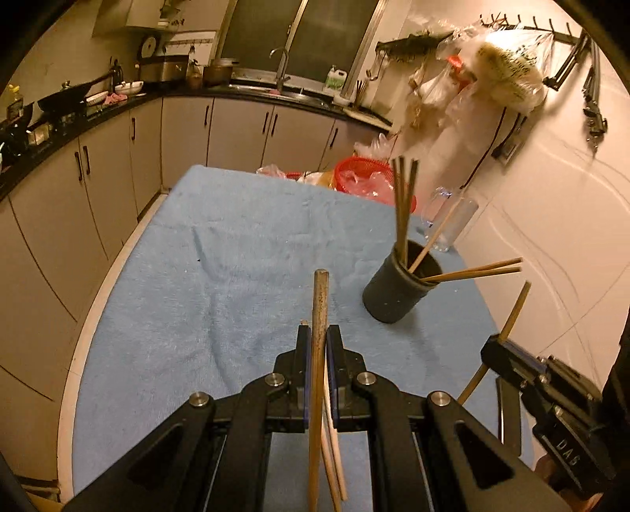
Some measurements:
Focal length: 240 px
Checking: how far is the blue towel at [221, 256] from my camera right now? 0.326 m
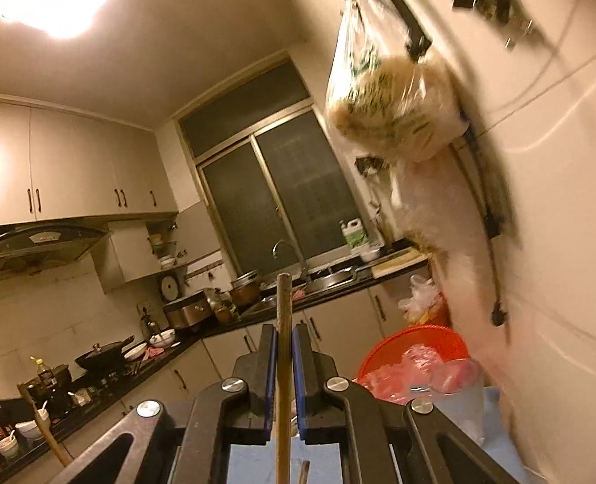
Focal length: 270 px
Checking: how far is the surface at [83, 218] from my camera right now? 1.199 m
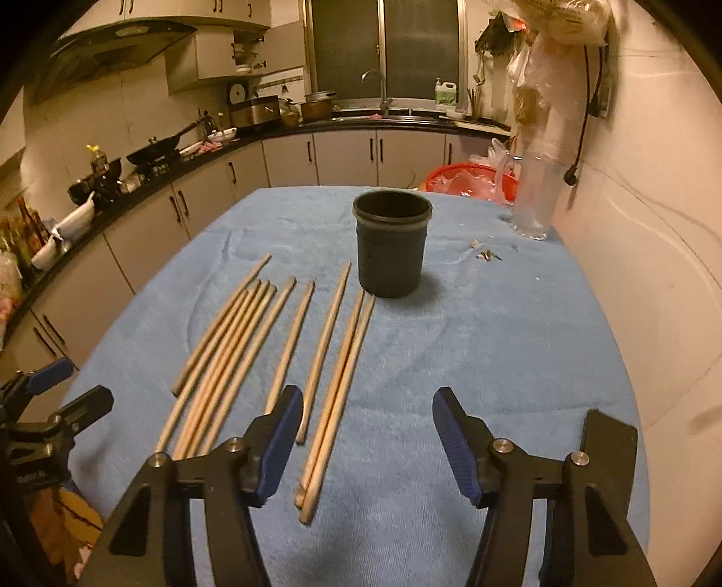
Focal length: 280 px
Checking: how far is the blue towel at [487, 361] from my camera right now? 0.245 m
